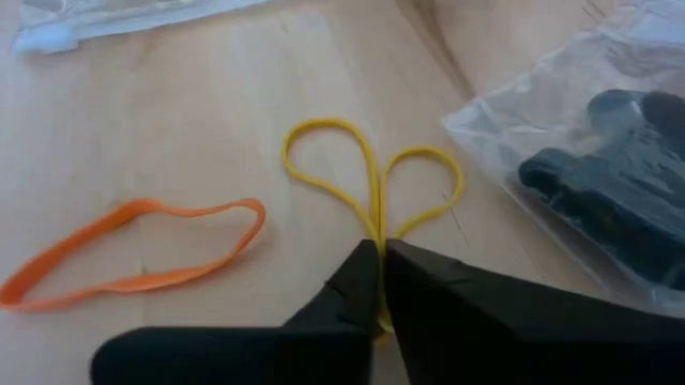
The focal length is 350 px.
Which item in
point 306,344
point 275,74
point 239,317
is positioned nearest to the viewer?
point 306,344

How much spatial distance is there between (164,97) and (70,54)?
43 mm

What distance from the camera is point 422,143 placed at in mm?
116

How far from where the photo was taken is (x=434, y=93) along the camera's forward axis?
0.123 meters

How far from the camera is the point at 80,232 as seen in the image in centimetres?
9.8

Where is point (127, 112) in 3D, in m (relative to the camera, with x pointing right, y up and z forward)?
(-0.073, 0.028, 0.115)

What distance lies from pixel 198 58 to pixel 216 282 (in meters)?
0.082

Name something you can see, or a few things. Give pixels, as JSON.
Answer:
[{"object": "yellow rubber band", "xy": [369, 172]}, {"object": "orange rubber band", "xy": [140, 257]}]

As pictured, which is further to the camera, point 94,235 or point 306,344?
point 94,235

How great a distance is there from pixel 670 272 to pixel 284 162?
0.116m

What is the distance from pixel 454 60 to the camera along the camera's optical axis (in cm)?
12.9

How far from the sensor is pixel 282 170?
0.110 m

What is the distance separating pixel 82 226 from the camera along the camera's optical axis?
0.099 meters

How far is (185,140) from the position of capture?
112mm

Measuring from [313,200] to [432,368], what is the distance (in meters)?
0.058

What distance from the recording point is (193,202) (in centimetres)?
10.5

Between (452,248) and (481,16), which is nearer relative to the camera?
(452,248)

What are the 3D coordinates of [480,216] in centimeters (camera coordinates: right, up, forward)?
(4.2, -0.7, 10.8)
